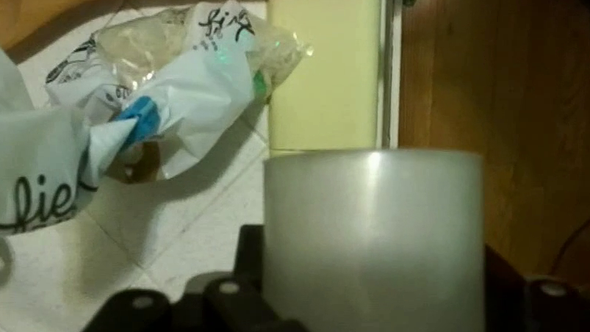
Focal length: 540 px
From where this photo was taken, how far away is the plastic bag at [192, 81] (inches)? About 9.0 inches
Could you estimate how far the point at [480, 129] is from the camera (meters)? About 1.138 meters
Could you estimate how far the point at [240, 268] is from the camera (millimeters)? About 137 millimeters
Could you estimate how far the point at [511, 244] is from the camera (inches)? About 46.0 inches
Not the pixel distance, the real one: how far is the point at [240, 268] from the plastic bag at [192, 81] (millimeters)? About 115 millimeters
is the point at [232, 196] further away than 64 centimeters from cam Nope
